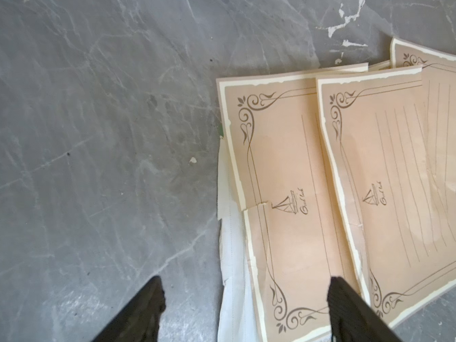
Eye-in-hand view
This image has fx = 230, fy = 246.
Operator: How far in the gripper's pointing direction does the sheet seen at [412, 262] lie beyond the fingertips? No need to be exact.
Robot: 7 cm
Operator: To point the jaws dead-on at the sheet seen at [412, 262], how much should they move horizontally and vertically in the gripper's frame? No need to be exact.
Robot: right by 14 cm, down by 7 cm
